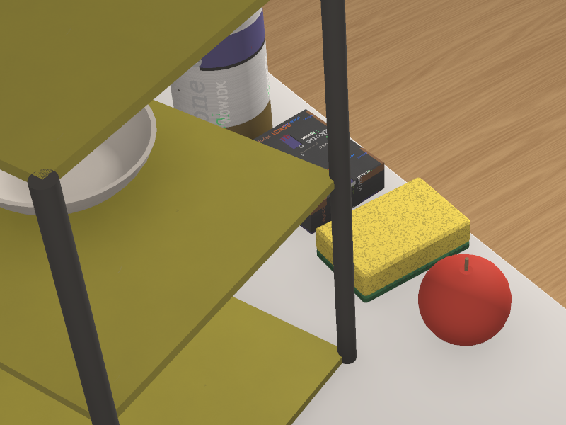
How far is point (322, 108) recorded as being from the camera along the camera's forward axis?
2.457 m

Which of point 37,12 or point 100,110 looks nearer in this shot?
point 100,110

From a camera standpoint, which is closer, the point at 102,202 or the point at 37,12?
the point at 37,12

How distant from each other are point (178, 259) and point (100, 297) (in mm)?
48

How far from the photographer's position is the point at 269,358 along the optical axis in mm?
821

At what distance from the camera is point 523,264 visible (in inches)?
83.15

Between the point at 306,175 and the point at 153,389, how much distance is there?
190 mm

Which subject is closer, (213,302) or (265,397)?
(213,302)

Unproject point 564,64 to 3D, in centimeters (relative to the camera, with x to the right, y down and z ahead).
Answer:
(56.7, -29.9, 251.3)

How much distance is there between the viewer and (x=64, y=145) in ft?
1.661

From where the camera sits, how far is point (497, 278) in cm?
80.0

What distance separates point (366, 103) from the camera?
2458mm

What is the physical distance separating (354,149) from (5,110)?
0.446 meters

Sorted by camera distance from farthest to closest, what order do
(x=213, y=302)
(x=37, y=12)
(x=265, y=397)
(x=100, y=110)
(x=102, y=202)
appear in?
(x=265, y=397), (x=102, y=202), (x=213, y=302), (x=37, y=12), (x=100, y=110)

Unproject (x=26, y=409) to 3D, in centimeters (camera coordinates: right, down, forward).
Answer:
(-16.5, 12.7, 80.2)

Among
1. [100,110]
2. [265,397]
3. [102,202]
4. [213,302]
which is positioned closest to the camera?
[100,110]

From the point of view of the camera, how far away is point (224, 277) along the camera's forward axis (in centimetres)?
66.2

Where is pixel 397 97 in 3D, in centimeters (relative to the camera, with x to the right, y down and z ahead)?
(22.6, -22.7, 246.7)

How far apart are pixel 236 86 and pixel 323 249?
5.59 inches

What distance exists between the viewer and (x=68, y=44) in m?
0.559

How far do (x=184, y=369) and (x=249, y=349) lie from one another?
0.045 metres

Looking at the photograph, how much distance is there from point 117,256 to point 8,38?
0.157 meters

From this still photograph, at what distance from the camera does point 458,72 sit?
98.95 inches
